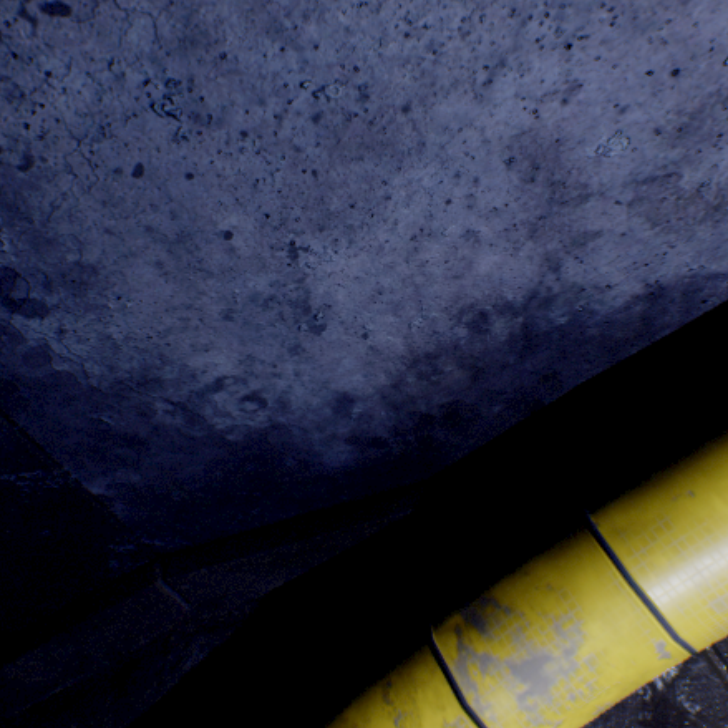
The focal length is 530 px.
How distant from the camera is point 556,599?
3.94 ft

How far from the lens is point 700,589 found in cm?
110

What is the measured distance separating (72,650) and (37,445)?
31.5 inches

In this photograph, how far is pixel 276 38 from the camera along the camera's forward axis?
0.92m

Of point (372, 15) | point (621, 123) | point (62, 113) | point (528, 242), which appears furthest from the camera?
point (528, 242)

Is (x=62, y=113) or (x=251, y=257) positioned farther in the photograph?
(x=251, y=257)

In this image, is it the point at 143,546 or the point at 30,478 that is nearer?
the point at 30,478

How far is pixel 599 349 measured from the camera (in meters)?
1.47

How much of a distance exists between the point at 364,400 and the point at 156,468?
25.7 inches

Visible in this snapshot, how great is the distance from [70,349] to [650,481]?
1.39 m

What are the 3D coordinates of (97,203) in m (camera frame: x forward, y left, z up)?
(1.09, 0.54, 0.33)

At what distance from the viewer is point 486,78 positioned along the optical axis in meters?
0.99

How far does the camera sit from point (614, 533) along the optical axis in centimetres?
118

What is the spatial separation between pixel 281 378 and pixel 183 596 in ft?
3.14

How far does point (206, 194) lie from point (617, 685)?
140 centimetres

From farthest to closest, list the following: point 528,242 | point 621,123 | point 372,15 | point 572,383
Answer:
point 572,383, point 528,242, point 621,123, point 372,15

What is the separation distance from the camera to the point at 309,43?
3.05 ft

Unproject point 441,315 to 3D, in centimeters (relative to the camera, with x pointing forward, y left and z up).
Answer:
(135, -20, 13)

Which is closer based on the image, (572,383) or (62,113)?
(62,113)

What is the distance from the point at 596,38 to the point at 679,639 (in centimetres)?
124

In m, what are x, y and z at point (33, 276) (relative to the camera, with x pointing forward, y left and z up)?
(1.18, 0.71, 0.20)

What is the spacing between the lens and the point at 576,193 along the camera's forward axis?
3.81ft

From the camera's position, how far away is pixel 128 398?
1.43m
